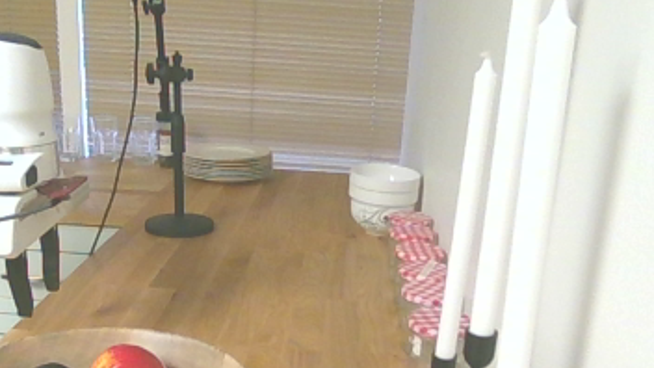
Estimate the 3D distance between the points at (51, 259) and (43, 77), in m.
0.26
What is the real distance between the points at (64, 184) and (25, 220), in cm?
13.3
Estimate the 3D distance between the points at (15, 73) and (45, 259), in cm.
27.3
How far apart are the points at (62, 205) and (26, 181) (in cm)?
15.1
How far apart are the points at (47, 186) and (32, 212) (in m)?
0.04
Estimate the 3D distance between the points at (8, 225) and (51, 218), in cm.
12.5
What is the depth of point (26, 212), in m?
0.91
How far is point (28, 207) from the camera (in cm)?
91.2
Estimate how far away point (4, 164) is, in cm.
86.9
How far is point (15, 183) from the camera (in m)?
0.85
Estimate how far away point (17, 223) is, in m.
0.88
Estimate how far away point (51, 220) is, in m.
0.98
